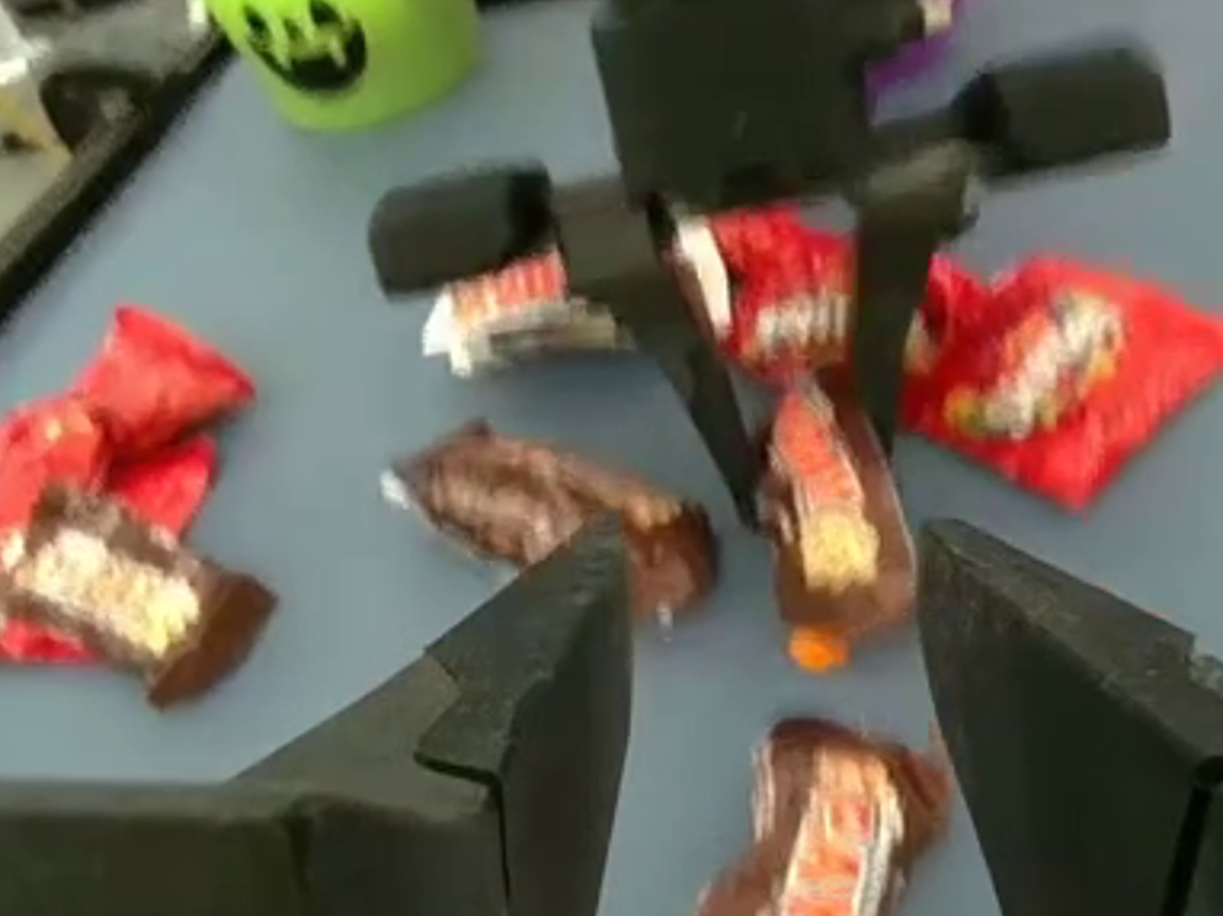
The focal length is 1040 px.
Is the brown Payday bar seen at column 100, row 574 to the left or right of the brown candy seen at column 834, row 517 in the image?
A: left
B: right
A
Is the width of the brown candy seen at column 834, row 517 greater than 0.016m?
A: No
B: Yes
B
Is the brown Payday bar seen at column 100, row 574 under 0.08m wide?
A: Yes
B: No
A
